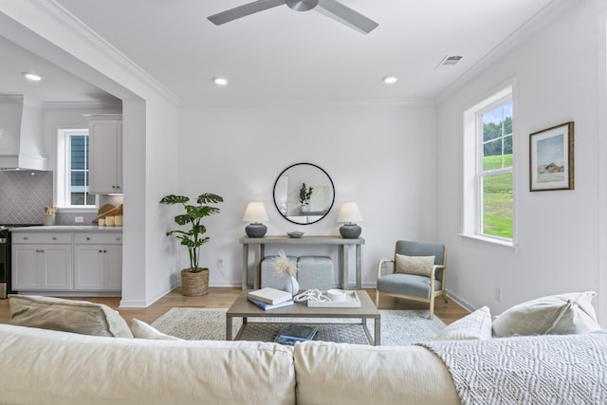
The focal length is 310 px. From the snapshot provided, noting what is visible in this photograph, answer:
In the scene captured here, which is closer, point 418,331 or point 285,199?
point 418,331

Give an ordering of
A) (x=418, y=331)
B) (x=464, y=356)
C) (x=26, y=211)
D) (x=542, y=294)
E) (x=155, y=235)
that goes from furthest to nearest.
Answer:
(x=26, y=211) > (x=155, y=235) > (x=418, y=331) > (x=542, y=294) > (x=464, y=356)

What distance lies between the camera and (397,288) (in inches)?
135

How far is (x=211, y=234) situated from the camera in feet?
14.9

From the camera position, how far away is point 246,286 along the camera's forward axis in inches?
168

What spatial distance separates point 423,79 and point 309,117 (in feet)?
5.15

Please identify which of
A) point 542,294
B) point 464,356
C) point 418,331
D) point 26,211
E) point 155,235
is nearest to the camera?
point 464,356

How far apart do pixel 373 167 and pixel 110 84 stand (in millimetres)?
3305

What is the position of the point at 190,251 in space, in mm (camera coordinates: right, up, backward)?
(-1500, -653, -4160)

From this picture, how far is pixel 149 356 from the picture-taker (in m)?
0.88

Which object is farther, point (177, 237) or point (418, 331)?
point (177, 237)

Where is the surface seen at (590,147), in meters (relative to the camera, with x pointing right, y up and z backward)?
(1.83, 0.35, -2.01)

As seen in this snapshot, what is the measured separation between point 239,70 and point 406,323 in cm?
318

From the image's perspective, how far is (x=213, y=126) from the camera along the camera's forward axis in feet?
14.9

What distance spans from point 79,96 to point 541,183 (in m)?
5.36

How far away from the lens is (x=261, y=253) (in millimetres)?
4277

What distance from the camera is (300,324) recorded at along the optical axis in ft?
8.98

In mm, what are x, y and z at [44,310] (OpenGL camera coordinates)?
(-922, -384, -1117)

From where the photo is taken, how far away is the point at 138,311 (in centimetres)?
351

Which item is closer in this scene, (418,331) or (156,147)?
(418,331)

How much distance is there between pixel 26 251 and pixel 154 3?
3603 millimetres

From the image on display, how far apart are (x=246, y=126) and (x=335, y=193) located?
160 cm

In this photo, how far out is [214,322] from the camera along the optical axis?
3170mm
